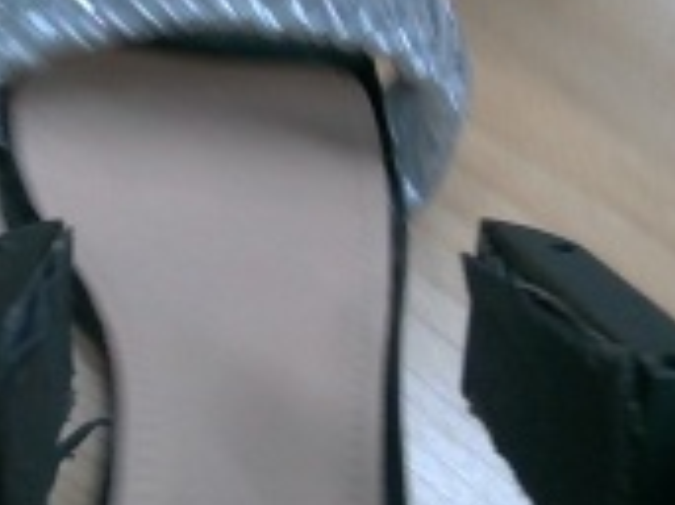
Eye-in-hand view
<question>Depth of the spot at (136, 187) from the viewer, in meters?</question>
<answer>It's about 0.170 m away.</answer>
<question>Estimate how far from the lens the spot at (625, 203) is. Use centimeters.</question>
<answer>Around 20.5 cm.</answer>
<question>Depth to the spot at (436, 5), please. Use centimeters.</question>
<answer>Approximately 16.5 cm.</answer>
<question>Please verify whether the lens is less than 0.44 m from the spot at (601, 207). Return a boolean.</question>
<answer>True</answer>
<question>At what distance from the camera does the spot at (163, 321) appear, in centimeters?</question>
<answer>Somewhere near 16.0 cm.</answer>
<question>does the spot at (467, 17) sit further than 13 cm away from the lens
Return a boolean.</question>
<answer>True</answer>
